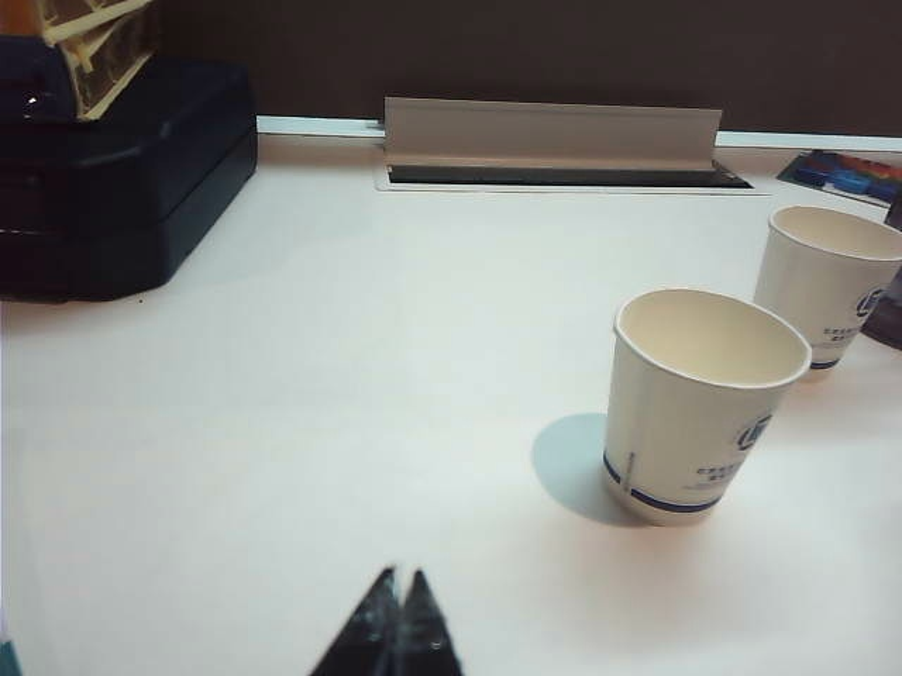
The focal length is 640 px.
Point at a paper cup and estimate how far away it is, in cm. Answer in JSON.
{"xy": [696, 400], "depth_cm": 23.4}
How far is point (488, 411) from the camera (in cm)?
33.7
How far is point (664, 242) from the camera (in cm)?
53.5
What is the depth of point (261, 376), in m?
0.35
